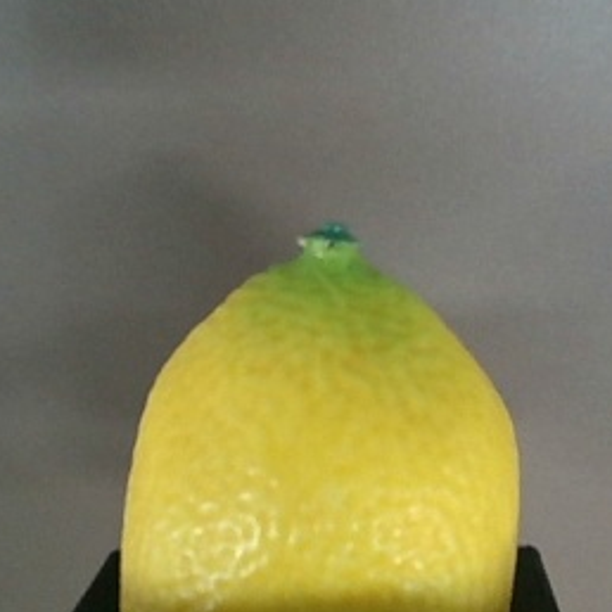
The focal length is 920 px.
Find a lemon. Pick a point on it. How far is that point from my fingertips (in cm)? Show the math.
Where the fingertips would meet: at (325, 584), depth ≈ 16.4 cm
Lemon: at (319, 530), depth ≈ 11.6 cm
Forward = object depth - fingertip depth = 11.6 - 16.4 = -4.8 cm
Right of the fingertips ≈ 0.2 cm
Down from the fingertips ≈ -2.4 cm
Total distance = √(forward² + right² + down²) = √((-4.8)² + 0.2² + (-2.4)²) = 5.4 cm
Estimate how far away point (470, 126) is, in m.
0.218
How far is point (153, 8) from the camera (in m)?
0.209
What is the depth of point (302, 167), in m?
0.221
